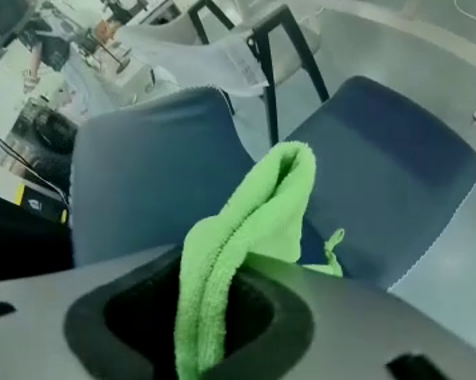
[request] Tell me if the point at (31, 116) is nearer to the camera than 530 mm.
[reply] No
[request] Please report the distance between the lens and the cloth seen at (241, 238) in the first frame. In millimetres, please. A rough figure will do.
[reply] 93
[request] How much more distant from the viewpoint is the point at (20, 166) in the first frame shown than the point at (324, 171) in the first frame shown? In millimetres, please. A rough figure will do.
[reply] 663
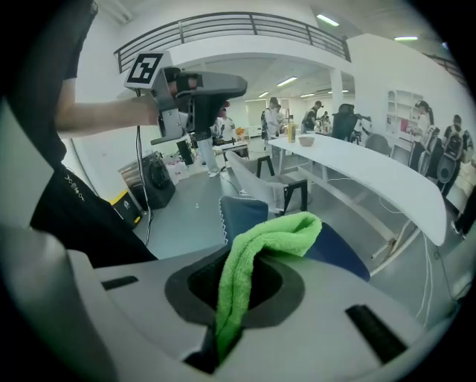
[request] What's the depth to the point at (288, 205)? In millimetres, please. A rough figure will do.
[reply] 649
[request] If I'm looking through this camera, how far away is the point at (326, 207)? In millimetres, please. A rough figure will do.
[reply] 1087
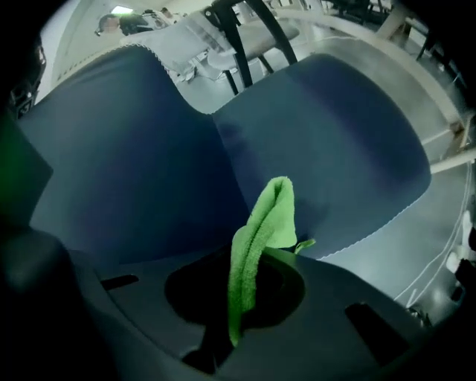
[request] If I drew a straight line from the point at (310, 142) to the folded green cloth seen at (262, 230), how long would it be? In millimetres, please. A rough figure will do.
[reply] 160
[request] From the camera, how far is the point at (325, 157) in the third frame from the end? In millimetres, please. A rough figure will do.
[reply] 438
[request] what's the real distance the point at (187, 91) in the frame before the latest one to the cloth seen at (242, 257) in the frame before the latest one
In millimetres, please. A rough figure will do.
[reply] 217
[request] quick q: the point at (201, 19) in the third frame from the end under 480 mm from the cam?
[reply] No
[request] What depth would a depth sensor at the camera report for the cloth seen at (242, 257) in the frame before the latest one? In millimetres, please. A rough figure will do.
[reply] 78
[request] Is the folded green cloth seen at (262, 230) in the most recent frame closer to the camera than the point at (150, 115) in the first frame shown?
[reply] Yes
